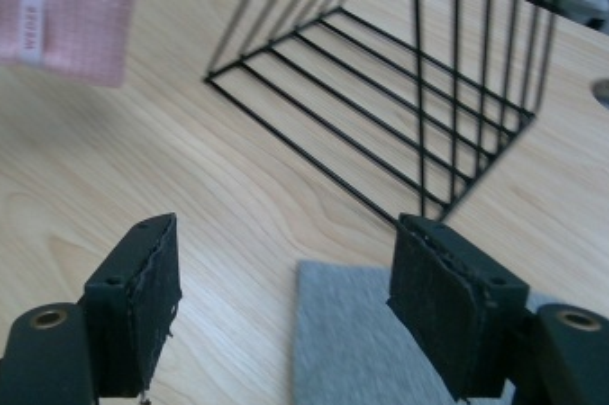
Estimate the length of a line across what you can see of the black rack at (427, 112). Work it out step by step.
Actual size ≈ 22.3 cm
Opposite edges: (245, 111), (536, 111)
Apparent size = 536 − 245 = 291 px
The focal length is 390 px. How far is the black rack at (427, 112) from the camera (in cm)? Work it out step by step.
Distance = focal length × actual size ÷ apparent size = 390 × 22.3 ÷ 291 = 29.9 cm
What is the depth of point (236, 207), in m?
0.233
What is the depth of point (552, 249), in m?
0.229
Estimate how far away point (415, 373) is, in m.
0.183
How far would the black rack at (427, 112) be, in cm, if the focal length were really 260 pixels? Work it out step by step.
Distance = focal length × actual size ÷ apparent size = 260 × 22.3 ÷ 291 = 19.9 cm
